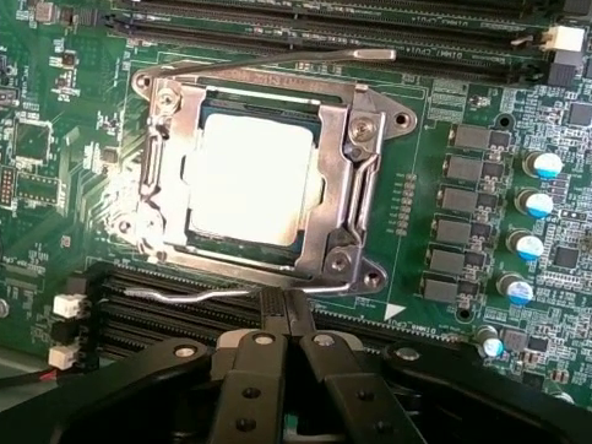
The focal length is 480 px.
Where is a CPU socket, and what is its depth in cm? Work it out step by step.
Position in the image: (261, 160)
Edges: (144, 159), (373, 193)
Apparent span = √((373 − 144)² + (193 − 159)²) = 232 px
True span ≈ 8.3 cm
Distance from the camera = focal length × true span ÷ apparent span = 480 × 8.3 ÷ 232 = 17.2 cm
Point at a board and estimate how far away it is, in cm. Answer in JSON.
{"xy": [18, 166], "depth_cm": 19.7}
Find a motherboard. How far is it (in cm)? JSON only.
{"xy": [430, 167], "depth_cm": 16.3}
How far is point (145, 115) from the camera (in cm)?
18.3
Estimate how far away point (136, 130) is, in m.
0.18
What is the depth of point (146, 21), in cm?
17.6
